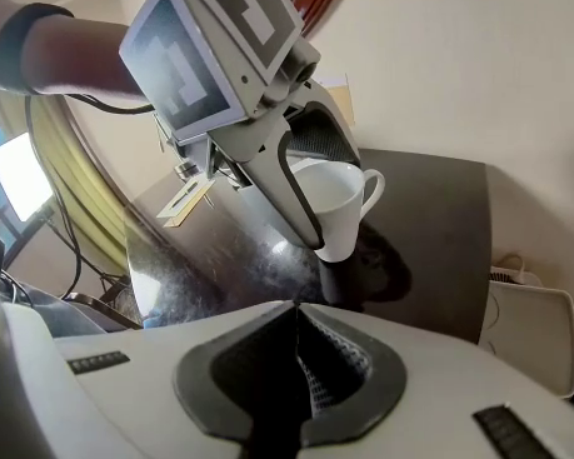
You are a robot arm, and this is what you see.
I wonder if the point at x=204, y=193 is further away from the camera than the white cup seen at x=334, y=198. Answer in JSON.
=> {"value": true}
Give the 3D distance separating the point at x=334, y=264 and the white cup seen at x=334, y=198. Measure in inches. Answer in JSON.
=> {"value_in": 3.3}
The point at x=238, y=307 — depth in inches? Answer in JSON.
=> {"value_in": 9.1}
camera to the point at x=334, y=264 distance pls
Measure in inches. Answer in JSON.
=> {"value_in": 8.9}
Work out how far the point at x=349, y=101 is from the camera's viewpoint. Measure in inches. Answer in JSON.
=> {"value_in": 13.7}
